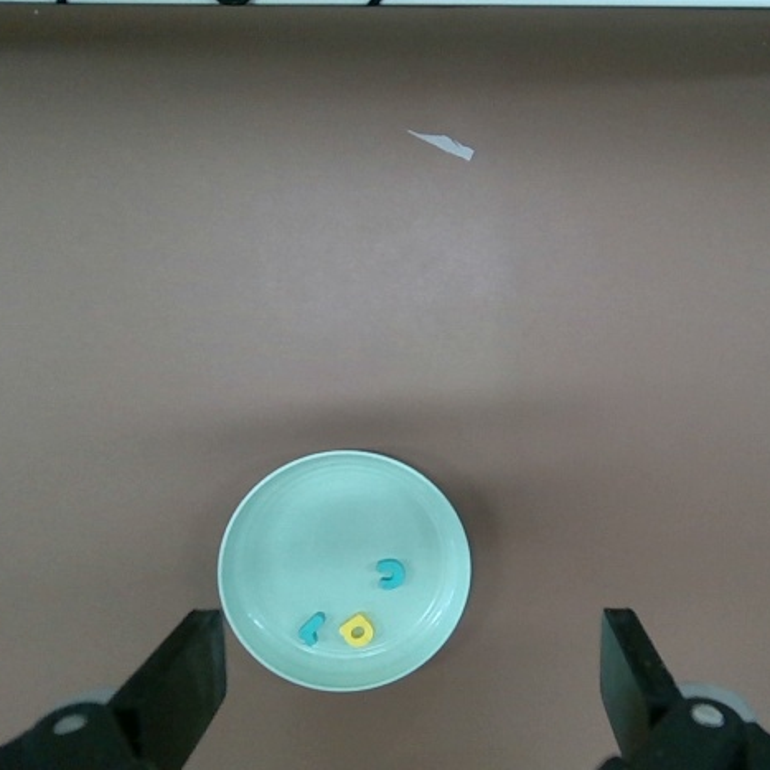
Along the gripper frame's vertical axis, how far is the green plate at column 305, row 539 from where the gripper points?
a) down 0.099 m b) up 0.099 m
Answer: a) down 0.099 m
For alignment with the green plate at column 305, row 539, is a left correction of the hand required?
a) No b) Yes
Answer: b) Yes
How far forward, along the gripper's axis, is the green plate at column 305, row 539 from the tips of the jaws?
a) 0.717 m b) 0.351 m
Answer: b) 0.351 m
